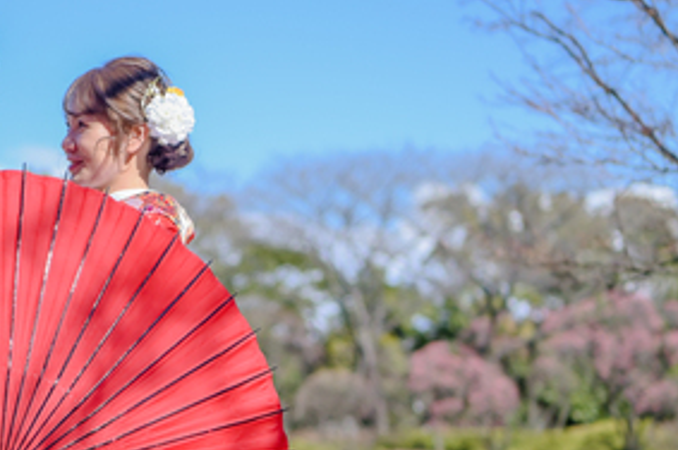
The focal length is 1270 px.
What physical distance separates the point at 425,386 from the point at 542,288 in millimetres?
3271

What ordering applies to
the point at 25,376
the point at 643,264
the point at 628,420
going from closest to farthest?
the point at 25,376
the point at 643,264
the point at 628,420

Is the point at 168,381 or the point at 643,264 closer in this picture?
the point at 168,381

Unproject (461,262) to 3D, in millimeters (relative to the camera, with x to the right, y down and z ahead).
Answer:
(2567, 799, 27262)

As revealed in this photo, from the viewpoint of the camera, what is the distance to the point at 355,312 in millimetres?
28778

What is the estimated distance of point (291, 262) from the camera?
30.1 meters

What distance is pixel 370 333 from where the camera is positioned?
2835cm

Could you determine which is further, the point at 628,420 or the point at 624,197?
the point at 628,420

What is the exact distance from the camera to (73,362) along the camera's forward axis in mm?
1750

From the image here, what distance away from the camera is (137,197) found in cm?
211

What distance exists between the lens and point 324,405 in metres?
27.2

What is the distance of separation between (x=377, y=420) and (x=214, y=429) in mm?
26218

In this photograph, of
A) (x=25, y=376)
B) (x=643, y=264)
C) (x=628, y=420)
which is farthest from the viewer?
(x=628, y=420)

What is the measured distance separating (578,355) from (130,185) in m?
24.3

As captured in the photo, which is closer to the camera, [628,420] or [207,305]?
[207,305]

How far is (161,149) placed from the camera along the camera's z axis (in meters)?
2.20

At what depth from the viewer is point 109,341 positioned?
178 centimetres

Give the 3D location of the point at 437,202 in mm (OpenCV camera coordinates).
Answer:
(2085, -474, 27654)

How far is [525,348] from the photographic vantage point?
27.0m

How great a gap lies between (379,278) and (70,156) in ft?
86.9

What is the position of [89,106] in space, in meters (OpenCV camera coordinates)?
(-0.43, -0.20, 2.18)

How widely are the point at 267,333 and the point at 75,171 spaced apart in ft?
90.5

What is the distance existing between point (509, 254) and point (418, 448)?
811 inches
